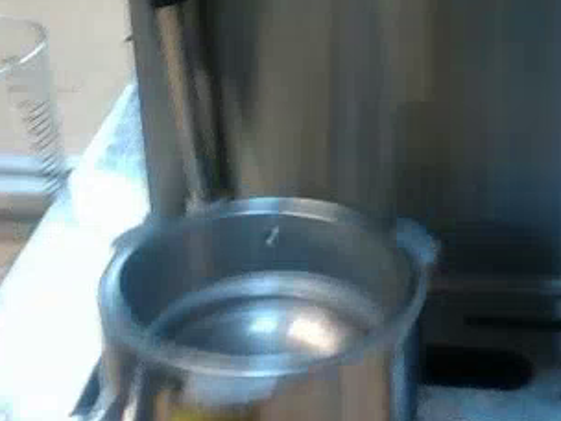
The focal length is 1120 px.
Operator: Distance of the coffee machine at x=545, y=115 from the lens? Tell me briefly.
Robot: The z-distance from the camera to the coffee machine at x=545, y=115 is 34.9 centimeters.
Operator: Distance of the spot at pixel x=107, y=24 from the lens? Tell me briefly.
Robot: The z-distance from the camera to the spot at pixel x=107, y=24 is 70.8 centimeters.
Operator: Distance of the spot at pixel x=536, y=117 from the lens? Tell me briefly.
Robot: The z-distance from the camera to the spot at pixel x=536, y=117 is 35.0 centimeters.
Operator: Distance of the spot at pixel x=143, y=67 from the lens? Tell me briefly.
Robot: The z-distance from the camera to the spot at pixel x=143, y=67 is 36.4 centimeters.
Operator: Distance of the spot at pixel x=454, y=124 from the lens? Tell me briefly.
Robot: The z-distance from the camera to the spot at pixel x=454, y=124 is 35.5 centimeters.
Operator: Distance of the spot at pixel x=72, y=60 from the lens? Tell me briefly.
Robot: The z-distance from the camera to the spot at pixel x=72, y=60 is 67.1 centimeters.
